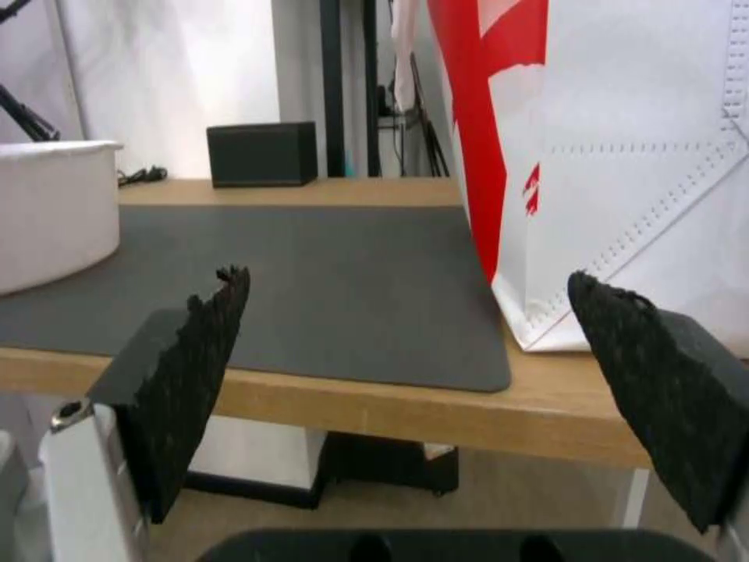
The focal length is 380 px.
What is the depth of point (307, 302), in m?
0.31
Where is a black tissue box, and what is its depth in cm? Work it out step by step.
Position in the image: (274, 153)
Edge pixels: (210, 158), (316, 153)
Span in pixels = sqrt((316 - 210)^2 + (158 - 153)^2) = 106 px
Actual span: about 22.2 cm
Distance from the camera = focal length * actual span / span in pixels = 380 * 22.2 / 106 = 79.6 cm
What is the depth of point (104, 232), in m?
0.42
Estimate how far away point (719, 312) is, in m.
0.21
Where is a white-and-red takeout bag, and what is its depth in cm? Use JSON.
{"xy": [597, 112], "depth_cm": 20.3}
